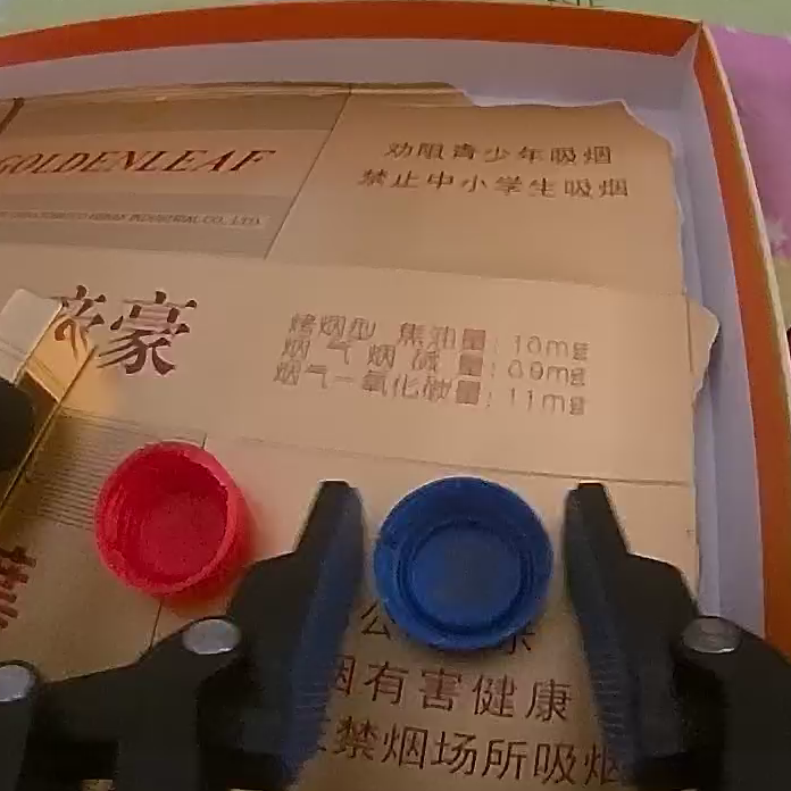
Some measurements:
Q1. Which way must the gold block at [27, 356] move to reach the tray at [755, 271], left or right?
[1] left [2] right
A1. 2

Q2. Should the blue cap at [465, 563] go down or up in the frame in order to reach the tray at [755, 271]?
[1] up [2] down
A2. 1

Q3. Does the blue cap at [465, 563] span more than 0.02 m in width?
[1] No [2] Yes
A3. 2

Q4. Going from the red cap at [172, 529] to the tray at [755, 271], what are the camera-frame left/right, up/down and forward/back distances?
[1] 0.116 m left; 0.051 m down; 0.009 m forward [2] 0.116 m right; 0.051 m down; 0.009 m forward [3] 0.116 m left; 0.051 m up; 0.009 m forward [4] 0.116 m right; 0.051 m up; 0.009 m forward
A4. 4

Q5. In the image, to move the blue cap at [465, 563] to the gold block at [27, 356], is the direction down or up?
[1] down [2] up
A5. 2

Q6. Toward which side of the frame must the red cap at [172, 529] be moved to get to the blue cap at [465, 563]? Choose left or right.
[1] left [2] right
A6. 2

